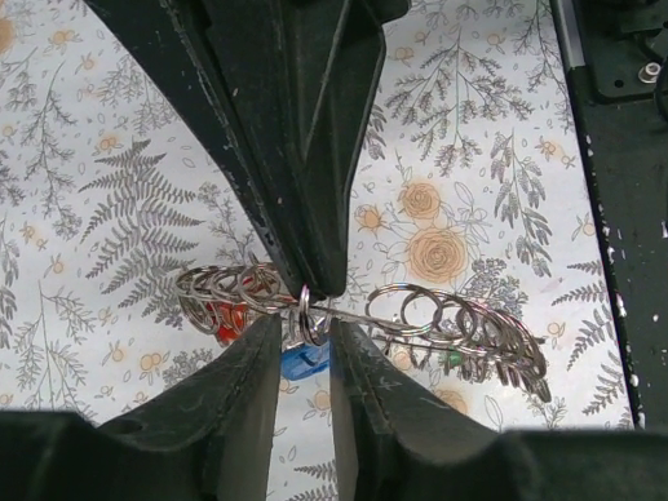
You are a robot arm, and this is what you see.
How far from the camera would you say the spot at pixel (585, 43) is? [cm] 41.1
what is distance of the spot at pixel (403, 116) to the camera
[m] 0.423
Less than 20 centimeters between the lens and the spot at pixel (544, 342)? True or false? False
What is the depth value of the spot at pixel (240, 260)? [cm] 41.1
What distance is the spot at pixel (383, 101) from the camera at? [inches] 16.8
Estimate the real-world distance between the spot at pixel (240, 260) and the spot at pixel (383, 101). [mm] 162
